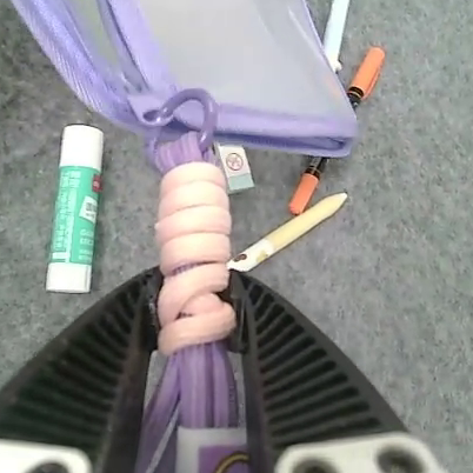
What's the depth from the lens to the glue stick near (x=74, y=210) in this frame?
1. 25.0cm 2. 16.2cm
1

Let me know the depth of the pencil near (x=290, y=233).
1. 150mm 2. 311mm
2

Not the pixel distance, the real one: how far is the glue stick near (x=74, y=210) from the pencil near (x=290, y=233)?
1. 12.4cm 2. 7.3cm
1

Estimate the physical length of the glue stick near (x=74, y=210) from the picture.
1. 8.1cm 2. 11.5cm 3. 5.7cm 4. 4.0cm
1

